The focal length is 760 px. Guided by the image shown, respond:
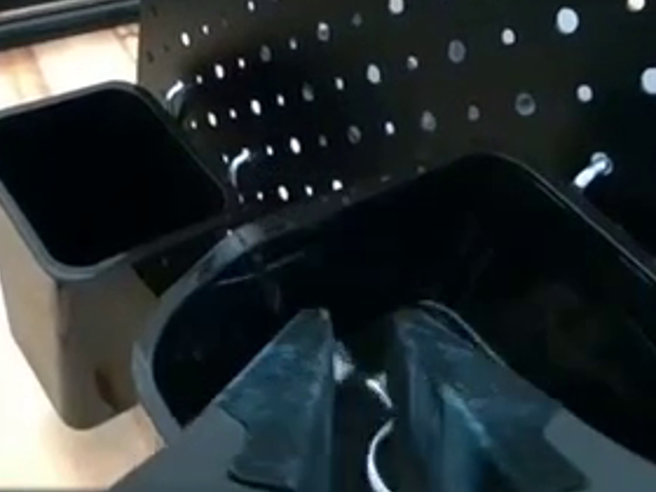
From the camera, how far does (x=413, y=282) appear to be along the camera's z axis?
0.20 metres

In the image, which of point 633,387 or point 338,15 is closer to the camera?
point 633,387

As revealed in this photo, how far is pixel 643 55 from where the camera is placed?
6.66 inches

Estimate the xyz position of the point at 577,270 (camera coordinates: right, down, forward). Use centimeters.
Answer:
(5.9, 0.6, 18.4)

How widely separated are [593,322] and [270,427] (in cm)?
13.6

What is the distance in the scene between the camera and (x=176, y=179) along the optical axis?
338 mm

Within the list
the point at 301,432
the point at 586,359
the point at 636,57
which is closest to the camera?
the point at 301,432

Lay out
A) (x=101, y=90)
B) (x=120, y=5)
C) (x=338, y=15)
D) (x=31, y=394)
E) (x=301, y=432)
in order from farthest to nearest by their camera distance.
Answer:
1. (x=120, y=5)
2. (x=31, y=394)
3. (x=101, y=90)
4. (x=338, y=15)
5. (x=301, y=432)

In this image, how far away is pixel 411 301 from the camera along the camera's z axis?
0.21 m

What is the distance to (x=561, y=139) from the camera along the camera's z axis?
19.4 cm

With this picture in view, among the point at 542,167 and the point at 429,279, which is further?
the point at 429,279

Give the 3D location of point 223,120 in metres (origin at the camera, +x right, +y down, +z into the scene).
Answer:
(-0.044, -0.053, 0.315)

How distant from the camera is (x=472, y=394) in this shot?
78mm

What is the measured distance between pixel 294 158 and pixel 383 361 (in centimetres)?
10.9

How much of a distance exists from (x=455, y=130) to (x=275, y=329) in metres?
0.09

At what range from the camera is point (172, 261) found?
11.56 inches

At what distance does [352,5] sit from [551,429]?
7.36 inches

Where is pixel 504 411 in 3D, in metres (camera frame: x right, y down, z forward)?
(0.017, 0.016, 0.075)

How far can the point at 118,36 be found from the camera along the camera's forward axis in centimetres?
64.9

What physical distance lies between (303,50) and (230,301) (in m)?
0.13

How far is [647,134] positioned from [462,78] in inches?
2.16

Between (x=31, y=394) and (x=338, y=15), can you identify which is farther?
(x=31, y=394)

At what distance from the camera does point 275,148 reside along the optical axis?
0.968 feet
